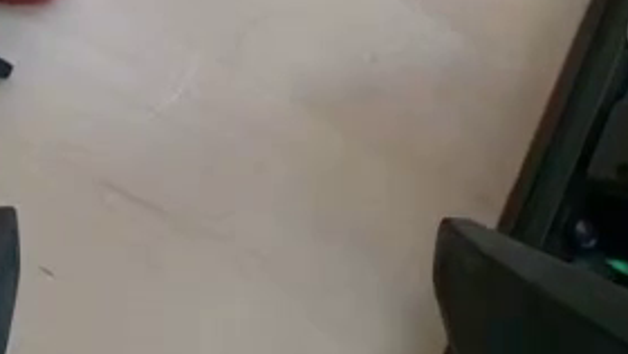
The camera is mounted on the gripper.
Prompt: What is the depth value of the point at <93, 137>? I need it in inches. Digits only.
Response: 7.8

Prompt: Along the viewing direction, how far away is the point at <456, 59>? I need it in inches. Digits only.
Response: 9.9

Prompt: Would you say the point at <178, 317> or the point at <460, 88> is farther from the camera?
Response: point at <460, 88>

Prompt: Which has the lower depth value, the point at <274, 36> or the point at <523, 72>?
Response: point at <274, 36>

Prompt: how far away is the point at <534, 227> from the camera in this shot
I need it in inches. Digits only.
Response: 10.0

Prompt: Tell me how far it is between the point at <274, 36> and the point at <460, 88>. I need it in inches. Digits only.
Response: 2.7

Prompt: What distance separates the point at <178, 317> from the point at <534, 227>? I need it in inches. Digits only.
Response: 4.7

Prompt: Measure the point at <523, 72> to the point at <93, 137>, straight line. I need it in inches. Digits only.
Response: 6.0

